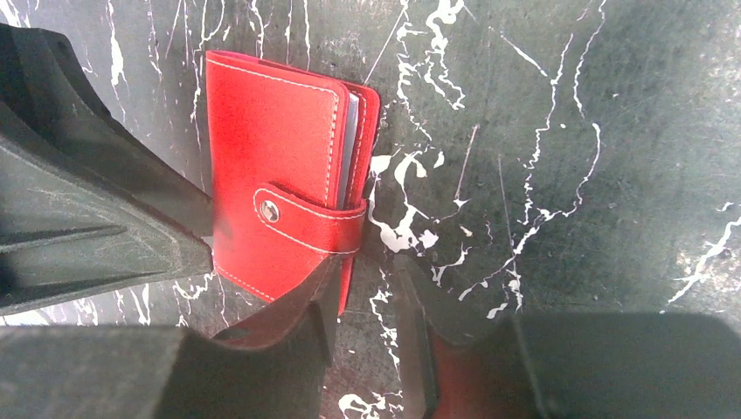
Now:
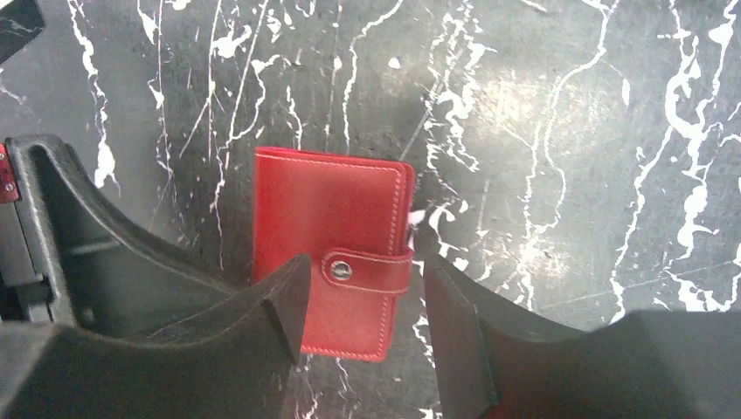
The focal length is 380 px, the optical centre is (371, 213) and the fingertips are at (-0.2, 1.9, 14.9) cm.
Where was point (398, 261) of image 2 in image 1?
[336, 216]
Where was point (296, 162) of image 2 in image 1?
[235, 71]
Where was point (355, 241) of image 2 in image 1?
[288, 180]
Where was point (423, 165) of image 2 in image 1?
[392, 93]
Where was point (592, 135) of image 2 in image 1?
[665, 65]
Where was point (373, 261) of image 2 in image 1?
[301, 209]
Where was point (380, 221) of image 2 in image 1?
[315, 159]
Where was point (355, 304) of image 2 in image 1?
[286, 254]
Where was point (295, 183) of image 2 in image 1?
[234, 98]
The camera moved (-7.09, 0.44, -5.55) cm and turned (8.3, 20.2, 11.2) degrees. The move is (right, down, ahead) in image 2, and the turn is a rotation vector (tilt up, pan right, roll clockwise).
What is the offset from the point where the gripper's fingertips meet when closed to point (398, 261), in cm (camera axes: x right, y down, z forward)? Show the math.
Match in image 1: (336, 216)
Lens distortion: small
Corrected for the turn = (336, 216) rotated by (-8.3, -20.2, -11.2) degrees = (196, 297)
Parallax in x = 196 - 398 = -202 px
Pixels from centre = 196 - 371 = -175 px
Depth = (focal length * move right - pixels from centre * move ahead) / parallax = (380 * (-7.09) - (-175) * (-5.55)) / (-202) = (-2694.2 - 971.25) / (-202) = -3665.45 / (-202) = 18.1 cm
Right of the camera = (x - centre x) * depth / focal length = (398 - 371) * 18.1 / 380 = 1.3 cm
Down from the camera = (y - centre y) * depth / focal length = (261 - 213) * 18.1 / 380 = 2.3 cm
Offset = (right, down, depth) - fingertips = (1.3, 2.3, 18.1) - (-0.2, 1.9, 14.9) = (1.5, 0.4, 3.2) cm
Between the fingers? no
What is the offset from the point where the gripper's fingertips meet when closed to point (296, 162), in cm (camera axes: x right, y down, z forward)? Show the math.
Match in image 1: (235, 71)
Lens distortion: small
Corrected for the turn = (235, 71) rotated by (-8.3, -20.2, -11.2) degrees = (38, 154)
Parallax in x = 38 - 296 = -258 px
Pixels from centre = 38 - 371 = -333 px
Depth = (focal length * move right - pixels from centre * move ahead) / parallax = (380 * (-7.09) - (-333) * (-5.55)) / (-258) = (-2694.2 - 1848.15) / (-258) = -4542.35 / (-258) = 17.6 cm
Right of the camera = (x - centre x) * depth / focal length = (296 - 371) * 17.6 / 380 = -3.5 cm
Down from the camera = (y - centre y) * depth / focal length = (162 - 213) * 17.6 / 380 = -2.4 cm
Offset = (right, down, depth) - fingertips = (-3.5, -2.4, 17.6) - (-0.2, 1.9, 14.9) = (-3.3, -4.3, 2.7) cm
Between the fingers? no
